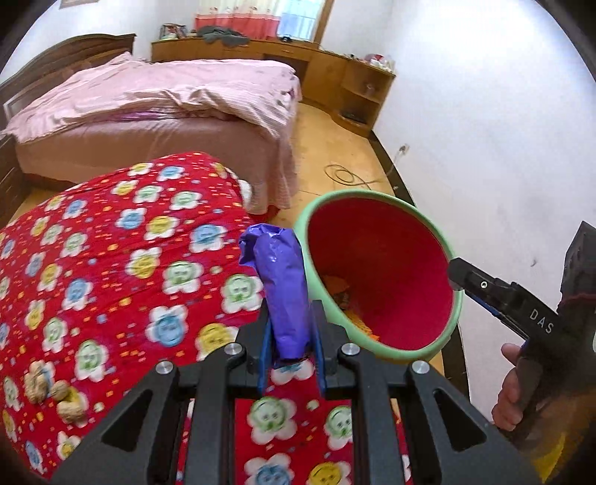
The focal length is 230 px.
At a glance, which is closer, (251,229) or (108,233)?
(251,229)

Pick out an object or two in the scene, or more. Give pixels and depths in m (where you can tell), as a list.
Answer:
- coiled cable (346,175)
- red flowered blanket (112,269): 0.177 m
- crumpled purple wrapper (279,284): 0.104 m
- trash bin (380,276): 0.411 m

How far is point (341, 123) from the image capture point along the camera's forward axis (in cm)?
226.0

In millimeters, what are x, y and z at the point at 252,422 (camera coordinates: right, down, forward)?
(-32, 130, 131)

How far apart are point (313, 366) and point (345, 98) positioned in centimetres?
279.0

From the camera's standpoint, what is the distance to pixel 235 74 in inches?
40.48

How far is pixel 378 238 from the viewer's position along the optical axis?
0.368 m

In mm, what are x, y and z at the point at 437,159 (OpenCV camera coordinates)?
(845, -518, 1106)

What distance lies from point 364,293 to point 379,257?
0.098 meters

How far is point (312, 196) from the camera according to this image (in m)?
1.274

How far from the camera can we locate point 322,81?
2.270 m

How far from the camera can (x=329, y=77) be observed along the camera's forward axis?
2198 mm

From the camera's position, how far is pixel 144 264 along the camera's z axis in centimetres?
19.1

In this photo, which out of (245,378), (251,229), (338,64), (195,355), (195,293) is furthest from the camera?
(338,64)

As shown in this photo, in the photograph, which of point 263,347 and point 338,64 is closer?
point 263,347

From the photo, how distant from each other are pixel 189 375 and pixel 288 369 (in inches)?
4.58

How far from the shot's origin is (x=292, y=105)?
999 mm

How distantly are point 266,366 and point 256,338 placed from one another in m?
0.012
